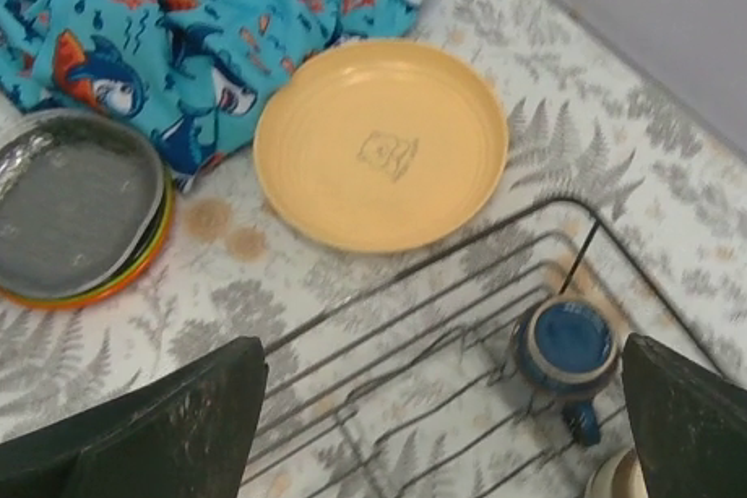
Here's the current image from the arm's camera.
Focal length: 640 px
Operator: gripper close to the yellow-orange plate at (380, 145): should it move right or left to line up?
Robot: left
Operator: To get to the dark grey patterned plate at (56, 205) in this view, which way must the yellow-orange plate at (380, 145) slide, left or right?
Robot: left
